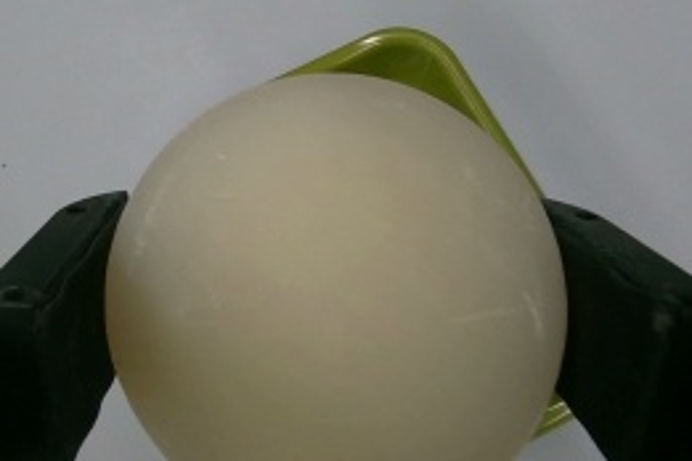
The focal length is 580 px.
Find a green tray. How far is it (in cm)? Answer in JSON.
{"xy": [399, 54], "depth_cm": 19.1}
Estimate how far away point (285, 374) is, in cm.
7.4
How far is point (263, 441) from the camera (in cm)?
7.5
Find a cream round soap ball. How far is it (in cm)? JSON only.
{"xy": [338, 292], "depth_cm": 7.3}
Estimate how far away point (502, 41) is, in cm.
22.2
